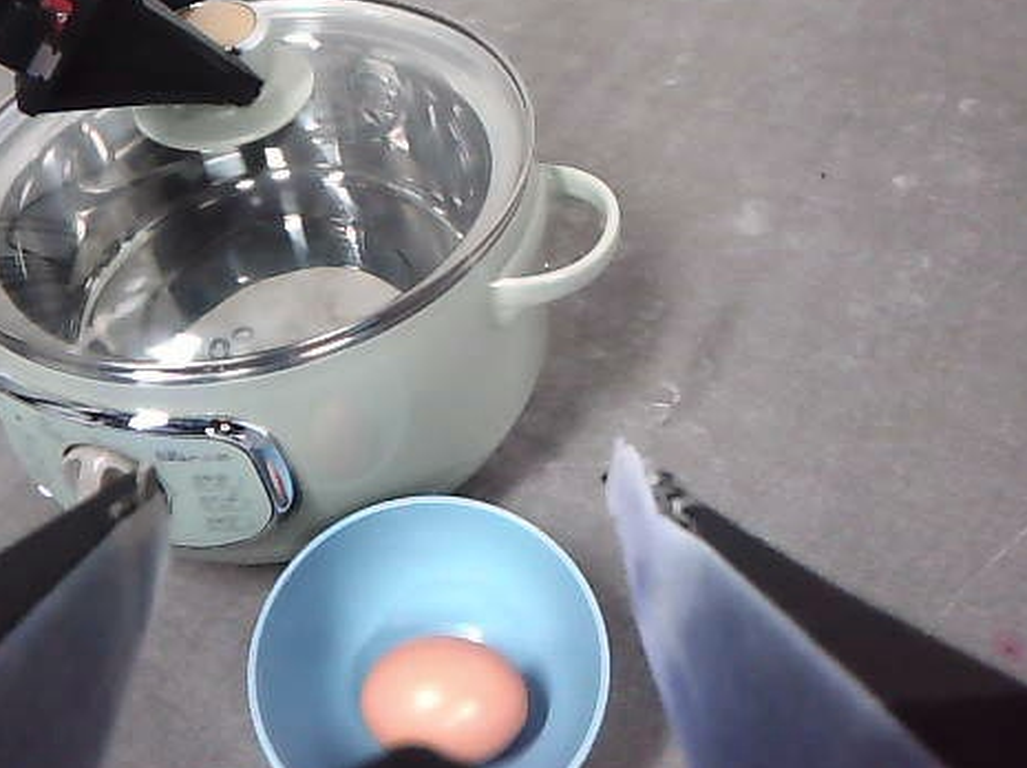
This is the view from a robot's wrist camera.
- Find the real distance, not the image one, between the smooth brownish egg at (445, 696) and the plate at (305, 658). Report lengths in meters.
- 0.052m
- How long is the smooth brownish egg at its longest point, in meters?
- 0.058m
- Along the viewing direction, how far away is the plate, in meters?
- 0.359m
